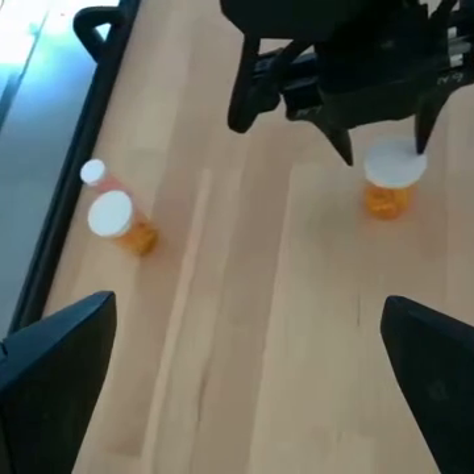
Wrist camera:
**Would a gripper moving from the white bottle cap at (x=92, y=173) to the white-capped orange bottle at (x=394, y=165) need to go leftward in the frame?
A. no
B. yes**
A

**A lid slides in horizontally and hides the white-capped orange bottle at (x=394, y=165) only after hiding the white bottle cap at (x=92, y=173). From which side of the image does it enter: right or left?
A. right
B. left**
B

